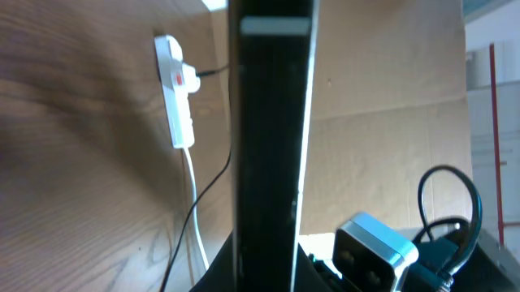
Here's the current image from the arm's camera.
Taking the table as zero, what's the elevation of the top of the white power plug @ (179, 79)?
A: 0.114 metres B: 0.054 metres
B
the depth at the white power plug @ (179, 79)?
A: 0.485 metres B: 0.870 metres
A
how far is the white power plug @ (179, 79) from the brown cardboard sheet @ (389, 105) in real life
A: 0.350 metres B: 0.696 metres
B
